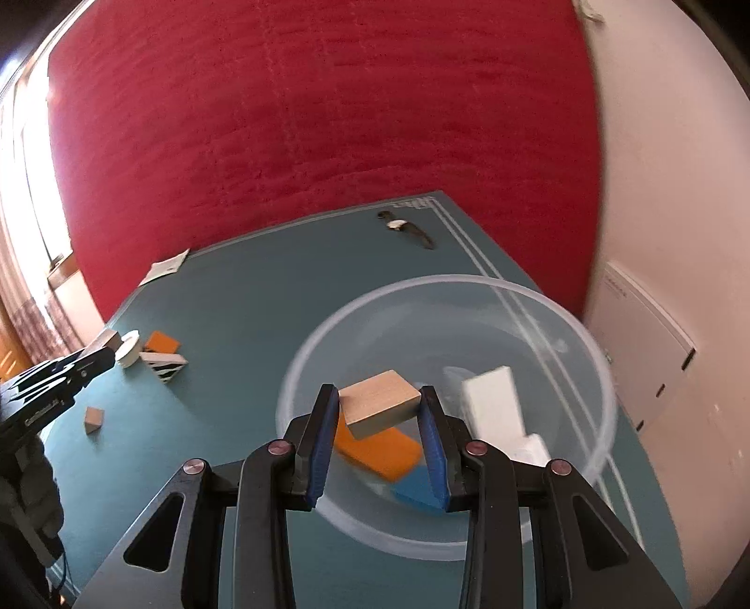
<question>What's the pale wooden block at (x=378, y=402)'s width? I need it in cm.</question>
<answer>3.0 cm</answer>
